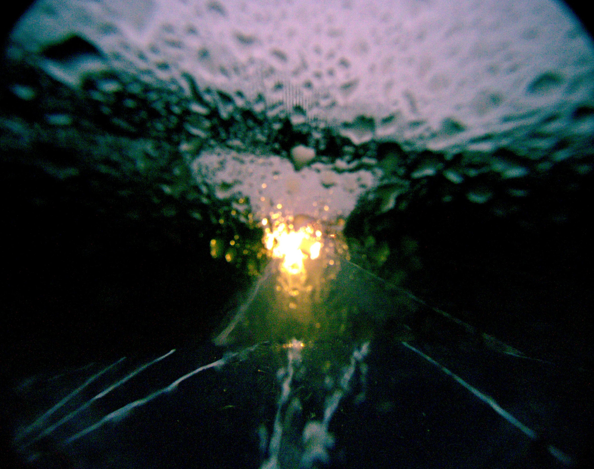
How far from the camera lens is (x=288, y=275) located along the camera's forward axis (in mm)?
7950

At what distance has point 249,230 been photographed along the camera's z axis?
33.4 metres

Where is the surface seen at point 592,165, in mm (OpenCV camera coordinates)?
(16370, -3943, 11604)

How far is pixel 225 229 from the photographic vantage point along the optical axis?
22322 mm

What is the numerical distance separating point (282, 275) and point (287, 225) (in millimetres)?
5635

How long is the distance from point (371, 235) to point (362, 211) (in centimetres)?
892

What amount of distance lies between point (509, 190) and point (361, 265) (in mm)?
16517

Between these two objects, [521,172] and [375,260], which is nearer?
[375,260]

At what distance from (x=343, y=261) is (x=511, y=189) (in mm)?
16516

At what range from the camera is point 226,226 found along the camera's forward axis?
78.0 ft

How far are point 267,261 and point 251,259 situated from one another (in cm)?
111

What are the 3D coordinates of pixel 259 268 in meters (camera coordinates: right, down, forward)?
(-1.93, 1.59, 10.34)

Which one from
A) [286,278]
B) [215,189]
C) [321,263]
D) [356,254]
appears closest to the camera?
[286,278]

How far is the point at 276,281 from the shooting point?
24.4 ft

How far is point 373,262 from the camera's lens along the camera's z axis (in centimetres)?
1044

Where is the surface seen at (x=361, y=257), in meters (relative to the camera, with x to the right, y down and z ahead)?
(3.82, 1.22, 12.48)

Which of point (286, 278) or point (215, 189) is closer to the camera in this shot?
point (286, 278)

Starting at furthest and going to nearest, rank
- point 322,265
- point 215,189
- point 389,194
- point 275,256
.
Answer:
point 215,189 → point 389,194 → point 275,256 → point 322,265

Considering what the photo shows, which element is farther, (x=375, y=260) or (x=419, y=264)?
(x=375, y=260)

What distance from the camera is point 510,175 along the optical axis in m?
15.3

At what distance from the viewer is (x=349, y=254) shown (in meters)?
14.4

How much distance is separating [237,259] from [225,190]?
5273 cm

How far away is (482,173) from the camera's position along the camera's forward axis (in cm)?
1321
